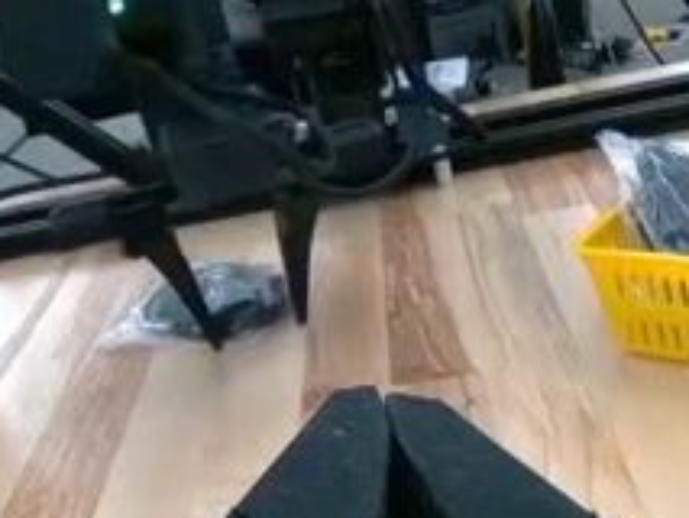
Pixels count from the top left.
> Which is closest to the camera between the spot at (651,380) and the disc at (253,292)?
The spot at (651,380), I think.
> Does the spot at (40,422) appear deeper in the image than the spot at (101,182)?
No.
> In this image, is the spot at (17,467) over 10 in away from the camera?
Yes.
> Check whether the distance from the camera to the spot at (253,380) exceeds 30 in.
No.
